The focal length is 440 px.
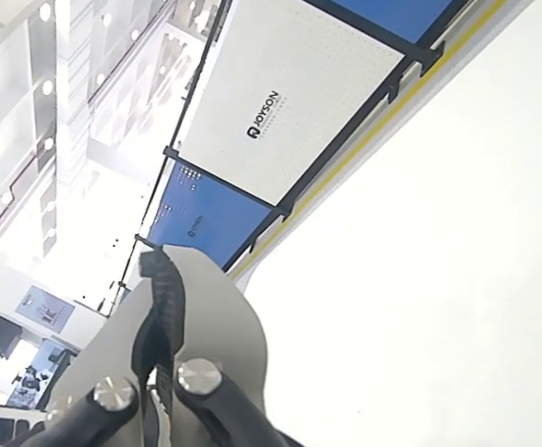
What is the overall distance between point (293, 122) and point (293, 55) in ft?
1.32

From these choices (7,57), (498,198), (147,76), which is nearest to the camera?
(498,198)

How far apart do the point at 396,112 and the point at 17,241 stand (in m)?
7.63

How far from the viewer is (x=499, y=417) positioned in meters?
0.20

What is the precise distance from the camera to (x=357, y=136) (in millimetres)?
2764

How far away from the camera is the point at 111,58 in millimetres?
9025

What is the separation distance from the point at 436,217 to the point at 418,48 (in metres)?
2.34

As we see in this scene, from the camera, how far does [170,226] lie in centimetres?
382.7

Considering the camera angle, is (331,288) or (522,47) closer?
(522,47)

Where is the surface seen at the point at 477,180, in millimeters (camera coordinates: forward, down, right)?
(312, -23, 124)

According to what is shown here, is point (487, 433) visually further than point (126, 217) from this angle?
No

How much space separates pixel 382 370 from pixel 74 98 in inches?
370.04

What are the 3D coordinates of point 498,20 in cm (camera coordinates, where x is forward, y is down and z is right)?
(203.5, -76.0, 83.0)

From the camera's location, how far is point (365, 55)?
250.7 centimetres

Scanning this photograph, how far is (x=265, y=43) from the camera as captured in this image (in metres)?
2.52

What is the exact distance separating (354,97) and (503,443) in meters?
2.62

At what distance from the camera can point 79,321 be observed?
17.013ft

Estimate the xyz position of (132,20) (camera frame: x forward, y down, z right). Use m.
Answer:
(9.294, -4.403, -3.073)

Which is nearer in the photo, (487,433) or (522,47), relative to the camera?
(487,433)

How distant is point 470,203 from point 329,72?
2.42 m

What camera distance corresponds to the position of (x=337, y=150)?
2.92 meters

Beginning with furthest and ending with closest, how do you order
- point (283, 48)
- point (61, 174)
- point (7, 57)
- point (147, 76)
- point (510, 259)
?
point (147, 76) → point (61, 174) → point (7, 57) → point (283, 48) → point (510, 259)

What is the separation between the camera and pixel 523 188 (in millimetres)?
270
